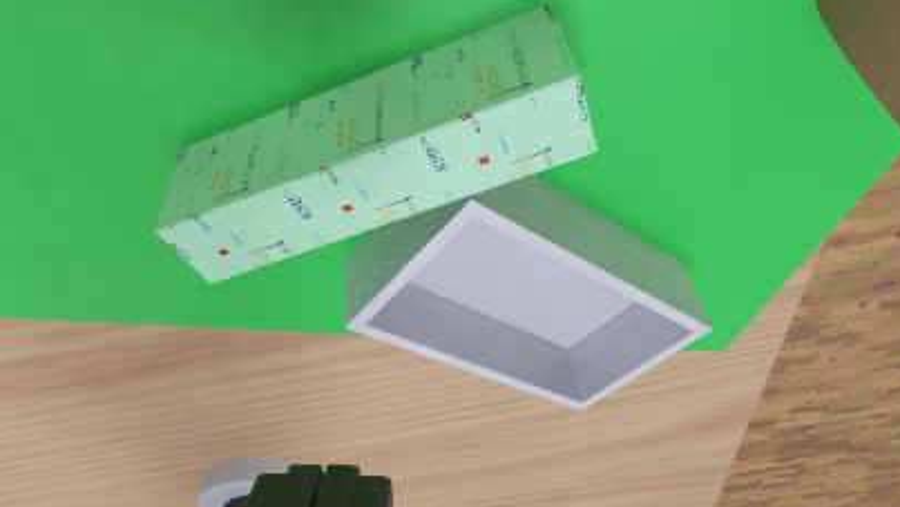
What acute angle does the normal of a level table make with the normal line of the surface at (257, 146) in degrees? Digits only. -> 90
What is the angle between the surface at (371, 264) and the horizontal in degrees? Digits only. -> 90
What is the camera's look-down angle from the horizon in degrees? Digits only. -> 43
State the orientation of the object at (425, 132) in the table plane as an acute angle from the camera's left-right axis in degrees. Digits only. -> 21
